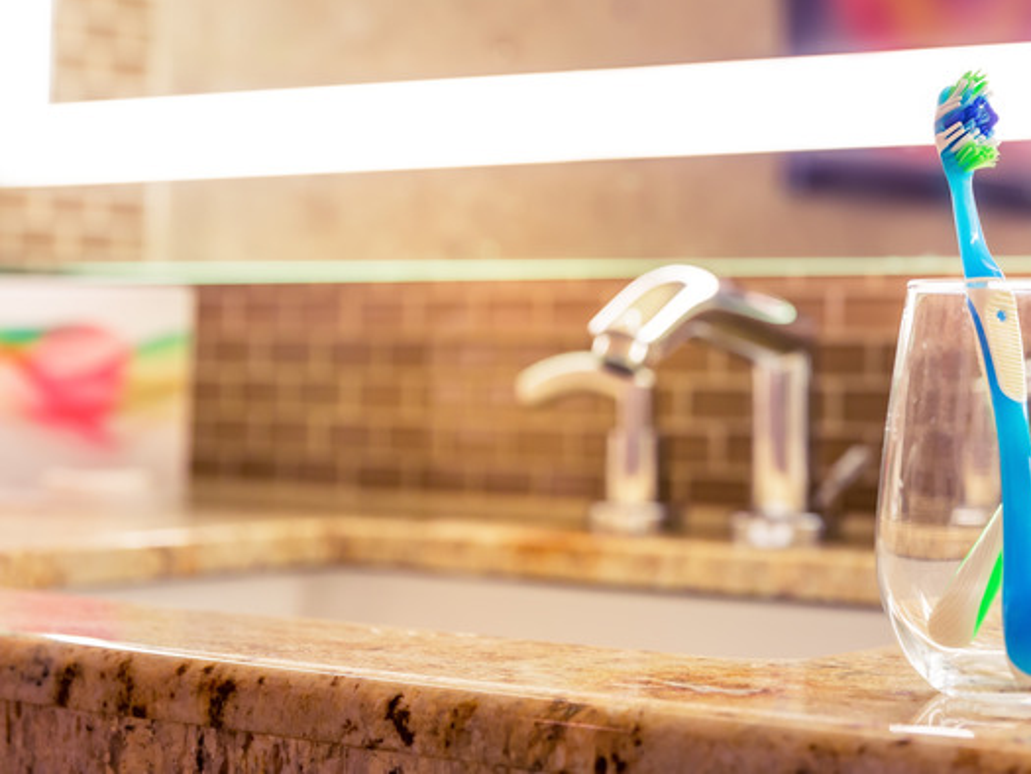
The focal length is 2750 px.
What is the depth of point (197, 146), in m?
1.617
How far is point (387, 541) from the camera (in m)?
1.444
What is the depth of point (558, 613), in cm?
137.1
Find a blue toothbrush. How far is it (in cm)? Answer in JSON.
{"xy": [1002, 374], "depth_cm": 79.6}
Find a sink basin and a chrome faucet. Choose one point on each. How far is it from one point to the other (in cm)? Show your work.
Sink basin: pixel (529, 609), depth ≈ 137.9 cm
Chrome faucet: pixel (772, 380), depth ≈ 140.4 cm
Gap across the image ≈ 16.8 cm
Depth gap = 140.4 - 137.9 = 2.5 cm
Total distance = √(gap across the image² + depth gap²) = √(16.8² + 2.5²) = 17.0 cm
